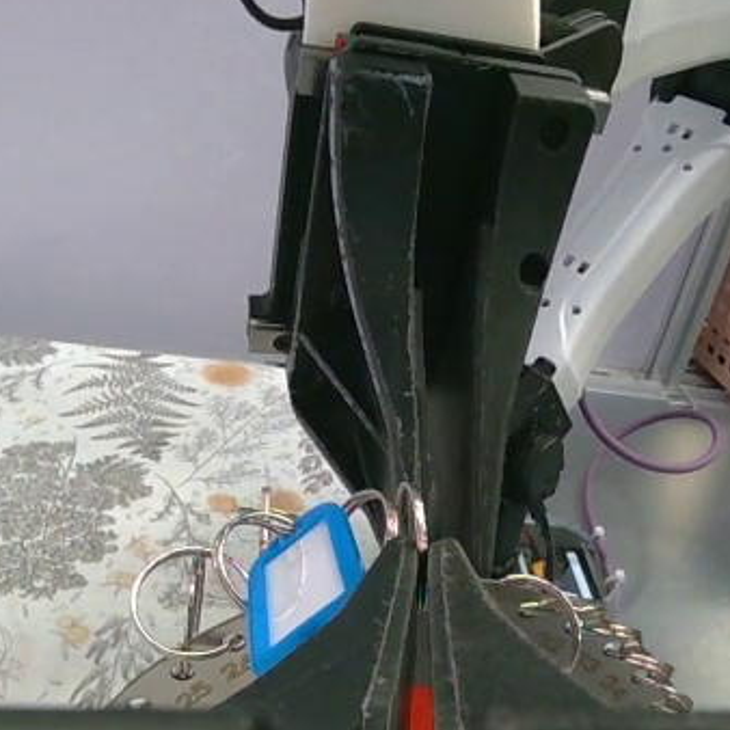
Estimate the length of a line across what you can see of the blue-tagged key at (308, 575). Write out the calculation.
True span ≈ 2.4 cm
Opposite edges: (251, 629), (354, 533)
Span in pixels = √((354 - 251)² + (629 - 533)²) = 141 px
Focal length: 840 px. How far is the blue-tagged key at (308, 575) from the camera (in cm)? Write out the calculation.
Depth = focal length × true span / span in pixels = 840 × 2.4 / 141 = 14.3 cm
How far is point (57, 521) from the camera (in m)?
0.518
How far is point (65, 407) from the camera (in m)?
0.623
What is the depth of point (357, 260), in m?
0.194
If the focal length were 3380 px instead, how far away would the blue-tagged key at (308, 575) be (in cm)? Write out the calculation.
Depth = focal length × true span / span in pixels = 3380 × 2.4 / 141 = 57.5 cm
